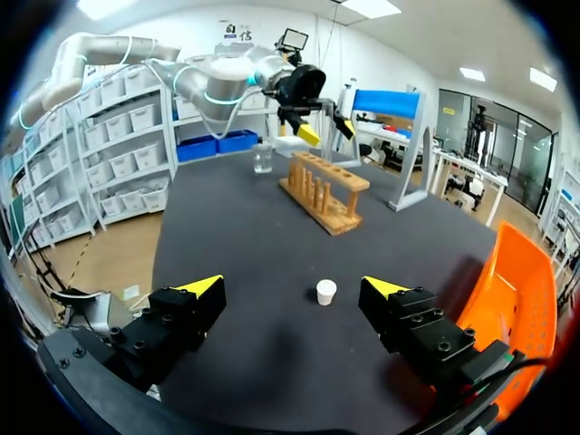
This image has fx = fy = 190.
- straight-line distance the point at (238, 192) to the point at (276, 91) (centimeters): 25.5
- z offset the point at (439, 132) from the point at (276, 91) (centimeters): 382.1
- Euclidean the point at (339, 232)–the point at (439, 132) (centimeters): 628.3
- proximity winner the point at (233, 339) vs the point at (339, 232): point at (233, 339)
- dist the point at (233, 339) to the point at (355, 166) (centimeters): 63.8
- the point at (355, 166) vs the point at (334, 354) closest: point at (334, 354)
